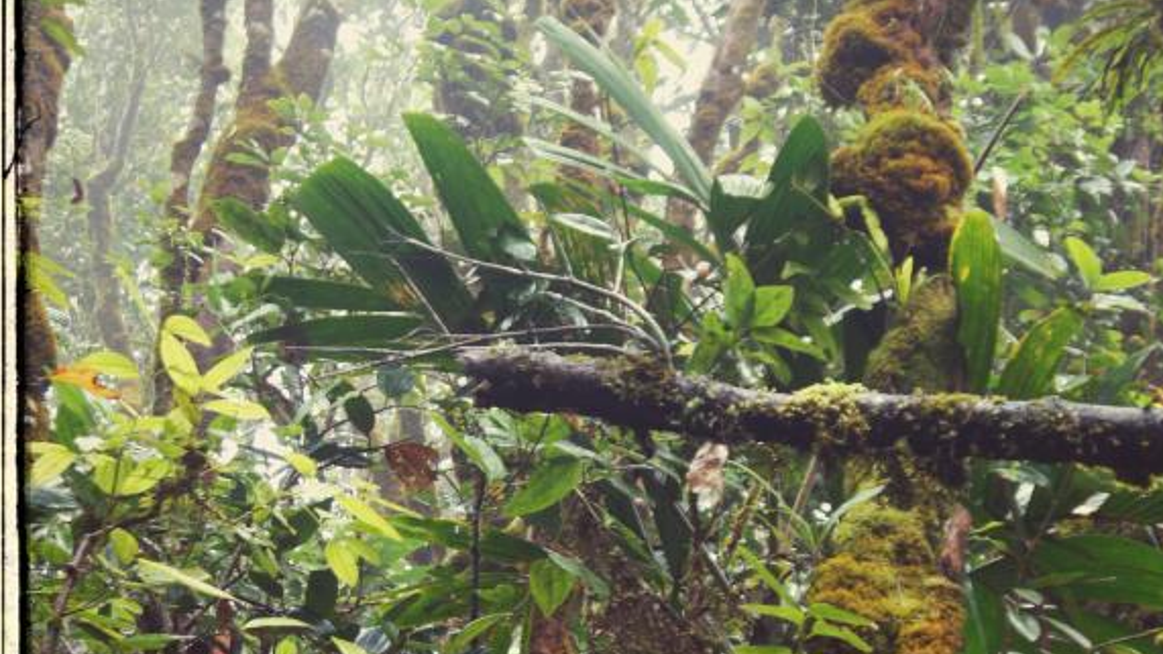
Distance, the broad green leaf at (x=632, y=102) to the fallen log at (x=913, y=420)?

0.95 meters.

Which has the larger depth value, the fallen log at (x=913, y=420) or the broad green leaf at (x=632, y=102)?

The broad green leaf.

